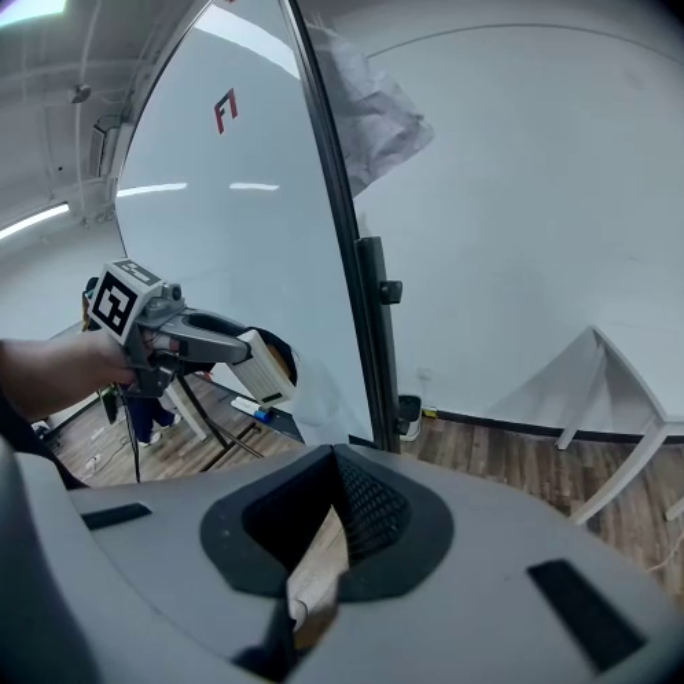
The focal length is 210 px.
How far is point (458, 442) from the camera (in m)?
1.084
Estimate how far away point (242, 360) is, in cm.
22.7
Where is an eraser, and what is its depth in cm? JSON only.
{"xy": [261, 364], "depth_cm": 24.5}
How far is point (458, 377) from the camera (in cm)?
109.9
